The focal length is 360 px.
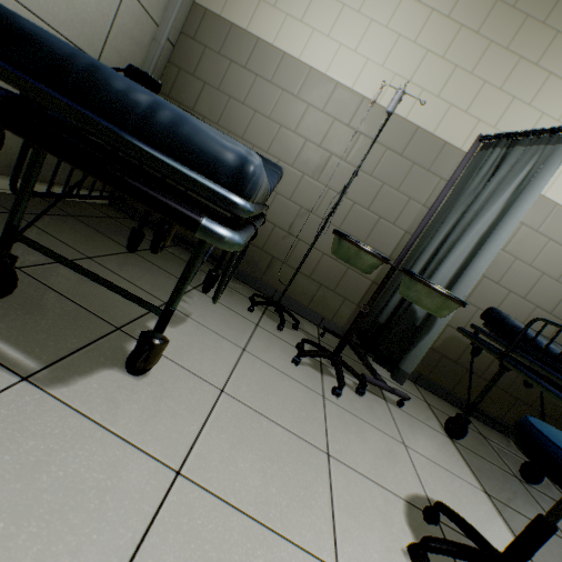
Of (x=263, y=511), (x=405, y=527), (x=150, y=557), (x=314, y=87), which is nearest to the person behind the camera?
(x=150, y=557)

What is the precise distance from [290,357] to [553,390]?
131 centimetres

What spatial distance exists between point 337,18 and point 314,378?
9.16ft

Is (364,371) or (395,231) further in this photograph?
(395,231)

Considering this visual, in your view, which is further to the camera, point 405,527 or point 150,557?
point 405,527

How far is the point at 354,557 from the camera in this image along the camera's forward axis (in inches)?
40.1

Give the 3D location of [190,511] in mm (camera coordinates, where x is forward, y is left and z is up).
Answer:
(854, 227, -576)

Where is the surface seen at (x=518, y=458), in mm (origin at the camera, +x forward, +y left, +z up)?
(2884, -1849, -1397)

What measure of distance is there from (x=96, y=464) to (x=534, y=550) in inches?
51.2

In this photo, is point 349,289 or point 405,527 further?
point 349,289

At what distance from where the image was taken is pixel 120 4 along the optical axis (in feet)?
7.47

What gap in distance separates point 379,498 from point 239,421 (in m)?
0.61

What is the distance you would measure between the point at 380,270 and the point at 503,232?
113 cm

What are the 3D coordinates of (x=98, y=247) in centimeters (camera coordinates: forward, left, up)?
(214, 114, 21)

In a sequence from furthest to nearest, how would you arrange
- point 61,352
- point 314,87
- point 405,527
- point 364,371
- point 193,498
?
point 314,87 → point 364,371 → point 405,527 → point 61,352 → point 193,498

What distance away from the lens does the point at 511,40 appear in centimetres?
287

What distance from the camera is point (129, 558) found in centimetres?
68

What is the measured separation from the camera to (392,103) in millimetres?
2316

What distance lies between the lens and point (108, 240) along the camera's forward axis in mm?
2346

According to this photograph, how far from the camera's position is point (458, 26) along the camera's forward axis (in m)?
2.88

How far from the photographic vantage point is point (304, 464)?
1286 millimetres

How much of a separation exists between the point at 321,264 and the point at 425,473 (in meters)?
1.86

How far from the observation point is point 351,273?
3.22 metres
